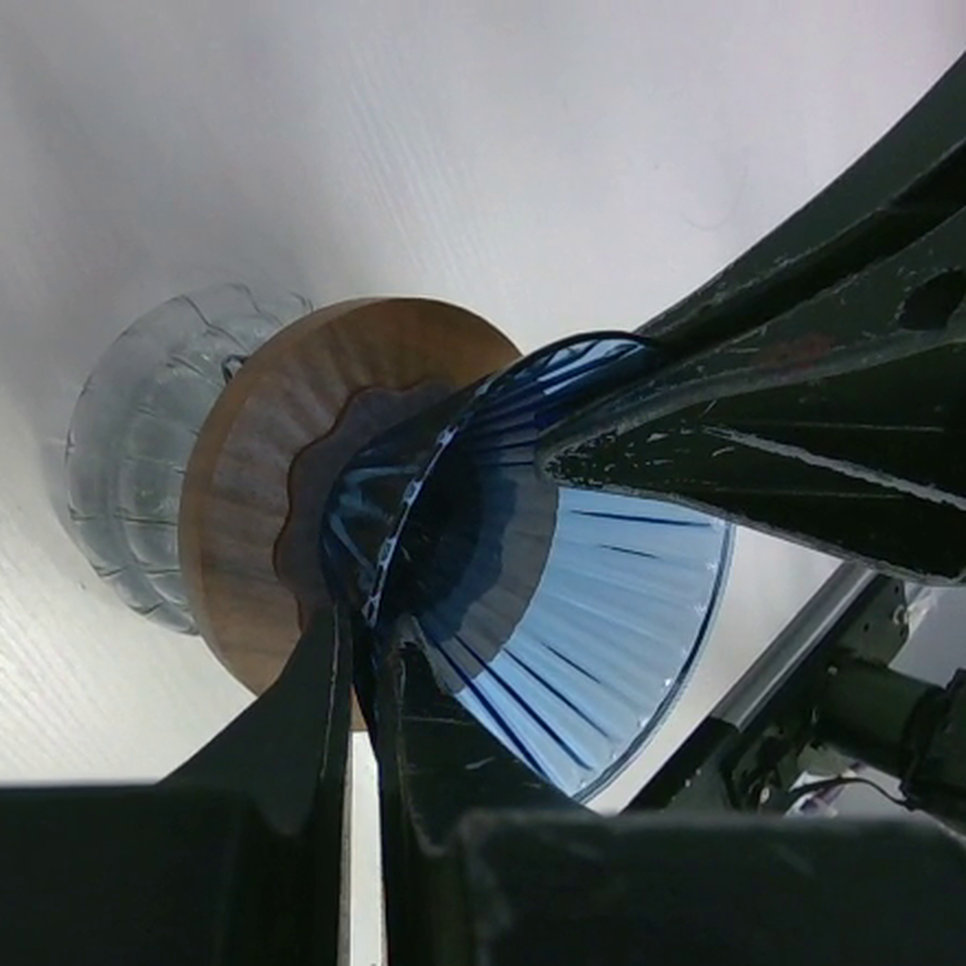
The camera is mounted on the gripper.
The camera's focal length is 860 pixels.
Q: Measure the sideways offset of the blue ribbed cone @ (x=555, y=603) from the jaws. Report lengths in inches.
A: Right by 1.7 inches
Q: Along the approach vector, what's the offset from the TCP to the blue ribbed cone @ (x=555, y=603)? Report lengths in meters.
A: 0.031 meters
